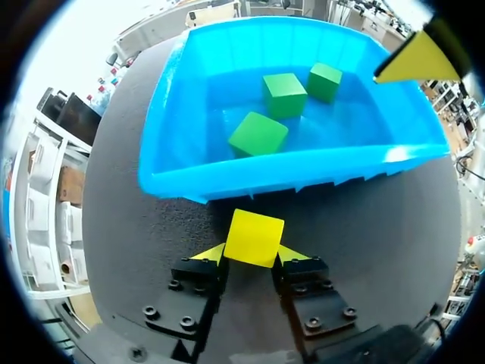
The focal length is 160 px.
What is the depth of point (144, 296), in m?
0.106
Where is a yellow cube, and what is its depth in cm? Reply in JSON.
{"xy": [255, 233], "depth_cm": 8.8}
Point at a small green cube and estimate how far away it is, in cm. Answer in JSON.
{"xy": [323, 79], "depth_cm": 10.7}
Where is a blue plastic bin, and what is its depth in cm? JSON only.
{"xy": [377, 129], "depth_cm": 12.7}
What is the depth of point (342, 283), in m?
0.101
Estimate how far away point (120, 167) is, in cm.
14.3
